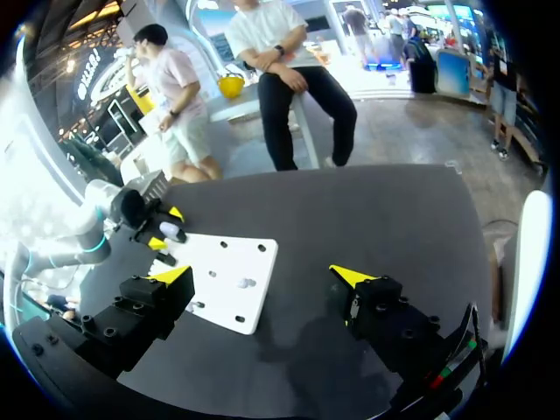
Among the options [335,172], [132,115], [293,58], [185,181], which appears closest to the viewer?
[335,172]

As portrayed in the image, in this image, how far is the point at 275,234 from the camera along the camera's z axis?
320mm

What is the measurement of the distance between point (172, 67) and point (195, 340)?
1.291m

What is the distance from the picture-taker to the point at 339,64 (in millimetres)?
2565

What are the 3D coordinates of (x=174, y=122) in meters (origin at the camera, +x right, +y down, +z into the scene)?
(-0.621, -0.538, 1.023)

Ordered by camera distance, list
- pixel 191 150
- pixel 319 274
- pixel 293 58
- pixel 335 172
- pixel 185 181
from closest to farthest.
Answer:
1. pixel 319 274
2. pixel 335 172
3. pixel 293 58
4. pixel 191 150
5. pixel 185 181

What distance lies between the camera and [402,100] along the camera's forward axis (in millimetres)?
1749

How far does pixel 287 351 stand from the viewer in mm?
183

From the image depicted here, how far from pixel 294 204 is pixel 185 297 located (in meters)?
0.285

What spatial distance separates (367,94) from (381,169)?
260.1 centimetres

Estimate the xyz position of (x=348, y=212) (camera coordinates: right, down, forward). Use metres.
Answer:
(0.133, 0.013, 0.290)

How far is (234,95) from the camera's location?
122.2 centimetres

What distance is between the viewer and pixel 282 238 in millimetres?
308

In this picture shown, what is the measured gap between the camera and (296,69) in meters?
0.768

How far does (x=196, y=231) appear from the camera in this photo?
0.401 m

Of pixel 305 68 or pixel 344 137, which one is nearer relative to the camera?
pixel 305 68

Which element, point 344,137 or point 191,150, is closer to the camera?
point 344,137

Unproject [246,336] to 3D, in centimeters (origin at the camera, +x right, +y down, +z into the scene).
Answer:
(-3.2, 18.9, 21.5)

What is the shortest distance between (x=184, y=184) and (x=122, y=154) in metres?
5.537

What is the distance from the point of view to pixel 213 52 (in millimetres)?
2657

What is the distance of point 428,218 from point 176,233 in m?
0.478

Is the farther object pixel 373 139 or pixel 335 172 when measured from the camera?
pixel 373 139

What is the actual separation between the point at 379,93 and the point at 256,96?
83.33 inches
